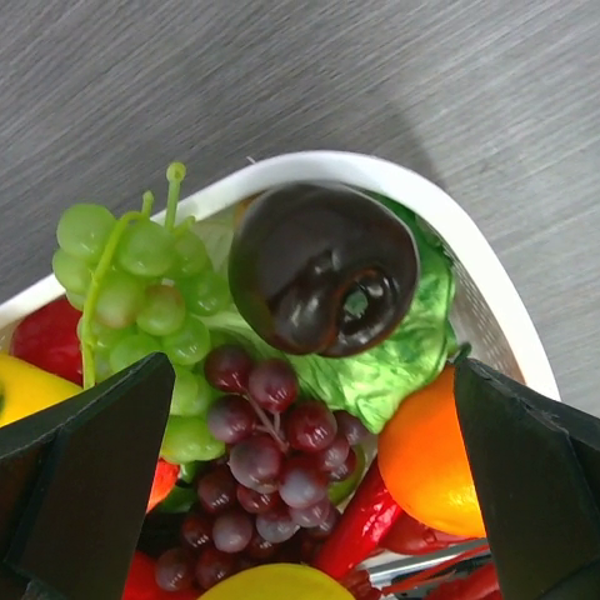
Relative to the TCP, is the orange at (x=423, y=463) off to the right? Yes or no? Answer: yes
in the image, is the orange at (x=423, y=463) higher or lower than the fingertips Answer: lower
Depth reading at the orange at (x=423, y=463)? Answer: 203 mm
